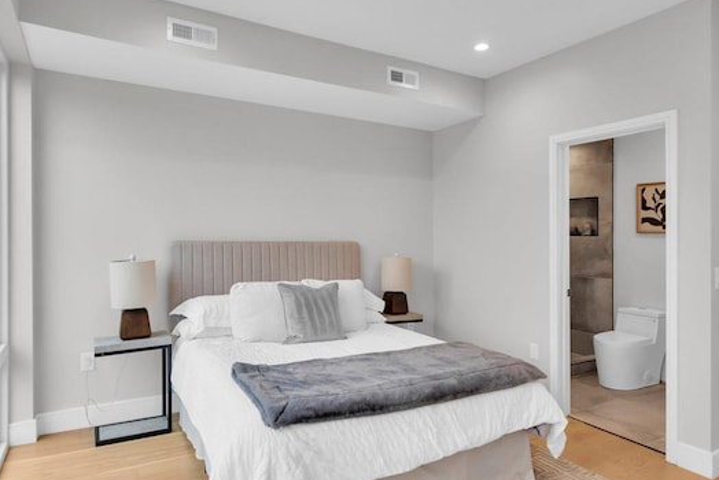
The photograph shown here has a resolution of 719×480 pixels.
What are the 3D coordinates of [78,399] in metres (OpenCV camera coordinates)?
(-1.94, 1.11, 3.45)

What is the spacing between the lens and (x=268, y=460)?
1.87m

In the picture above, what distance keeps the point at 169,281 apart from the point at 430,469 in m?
2.36

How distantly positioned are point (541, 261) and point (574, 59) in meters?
1.50

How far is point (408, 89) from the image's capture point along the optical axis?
381cm

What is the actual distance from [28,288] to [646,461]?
4.00m

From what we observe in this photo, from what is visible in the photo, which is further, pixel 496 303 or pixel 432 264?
pixel 432 264

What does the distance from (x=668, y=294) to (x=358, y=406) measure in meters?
2.09

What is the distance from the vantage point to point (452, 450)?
2.23 m

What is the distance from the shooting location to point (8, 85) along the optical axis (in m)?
3.12

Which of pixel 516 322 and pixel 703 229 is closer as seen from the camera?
pixel 703 229

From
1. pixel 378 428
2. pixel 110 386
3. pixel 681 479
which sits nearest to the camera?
pixel 378 428

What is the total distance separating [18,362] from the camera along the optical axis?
3175 mm

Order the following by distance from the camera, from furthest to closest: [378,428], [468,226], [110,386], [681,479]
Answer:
[468,226] → [110,386] → [681,479] → [378,428]

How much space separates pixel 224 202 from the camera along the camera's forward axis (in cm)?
389

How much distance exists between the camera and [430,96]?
3.91 meters

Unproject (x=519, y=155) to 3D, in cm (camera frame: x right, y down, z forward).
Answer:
(130, -68, 389)

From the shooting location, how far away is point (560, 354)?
3620mm

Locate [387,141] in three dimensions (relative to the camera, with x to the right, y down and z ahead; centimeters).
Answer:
(27, -95, 466)

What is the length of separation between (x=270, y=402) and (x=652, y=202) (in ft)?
13.7

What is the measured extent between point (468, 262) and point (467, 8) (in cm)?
225

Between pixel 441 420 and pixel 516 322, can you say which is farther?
pixel 516 322

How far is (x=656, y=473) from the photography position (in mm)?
2752
